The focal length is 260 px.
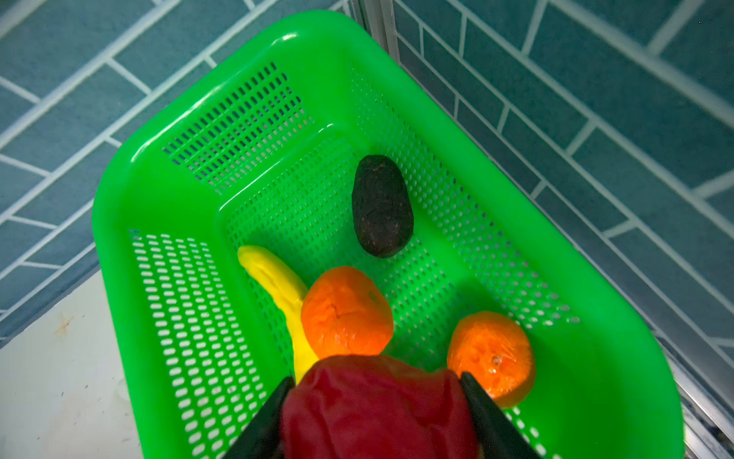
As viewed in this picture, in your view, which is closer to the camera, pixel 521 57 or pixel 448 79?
pixel 521 57

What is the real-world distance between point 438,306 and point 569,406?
104mm

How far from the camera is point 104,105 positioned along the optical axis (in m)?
0.237

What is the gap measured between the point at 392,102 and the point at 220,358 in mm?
238

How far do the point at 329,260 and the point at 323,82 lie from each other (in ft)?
0.550

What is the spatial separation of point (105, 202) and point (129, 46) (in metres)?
0.125

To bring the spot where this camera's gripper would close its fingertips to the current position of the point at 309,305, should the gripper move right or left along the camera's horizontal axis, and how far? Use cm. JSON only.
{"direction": "left", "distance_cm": 4.4}

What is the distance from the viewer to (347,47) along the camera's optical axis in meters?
0.214

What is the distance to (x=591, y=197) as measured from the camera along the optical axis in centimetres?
20.4

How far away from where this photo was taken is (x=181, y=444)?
16.3 centimetres

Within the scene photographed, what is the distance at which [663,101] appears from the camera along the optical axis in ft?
0.439

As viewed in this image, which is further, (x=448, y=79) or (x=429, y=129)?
(x=448, y=79)

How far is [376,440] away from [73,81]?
1.106ft

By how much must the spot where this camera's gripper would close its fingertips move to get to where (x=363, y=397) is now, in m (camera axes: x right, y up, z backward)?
(-0.002, 0.010, 0.024)

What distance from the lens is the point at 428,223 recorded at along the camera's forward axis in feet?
0.809

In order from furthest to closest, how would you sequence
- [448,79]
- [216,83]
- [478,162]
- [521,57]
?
[448,79] → [216,83] → [521,57] → [478,162]

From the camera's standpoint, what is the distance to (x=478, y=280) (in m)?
0.221

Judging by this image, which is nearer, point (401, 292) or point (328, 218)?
point (401, 292)

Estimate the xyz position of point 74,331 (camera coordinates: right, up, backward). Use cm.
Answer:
(-36.7, -10.7, -31.7)

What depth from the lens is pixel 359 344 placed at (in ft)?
0.579

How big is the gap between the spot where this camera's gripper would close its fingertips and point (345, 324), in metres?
0.084

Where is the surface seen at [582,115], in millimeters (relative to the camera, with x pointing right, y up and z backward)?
(140, 77, -172)

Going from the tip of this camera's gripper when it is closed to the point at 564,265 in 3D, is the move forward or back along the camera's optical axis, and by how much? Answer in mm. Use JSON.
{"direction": "forward", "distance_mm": 43}

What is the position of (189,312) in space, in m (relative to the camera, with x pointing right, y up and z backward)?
(-0.156, -0.059, -0.219)

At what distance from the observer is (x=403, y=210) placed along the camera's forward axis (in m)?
0.210

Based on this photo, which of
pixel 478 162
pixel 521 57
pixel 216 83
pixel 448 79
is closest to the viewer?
pixel 478 162

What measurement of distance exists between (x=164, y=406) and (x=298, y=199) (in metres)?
0.195
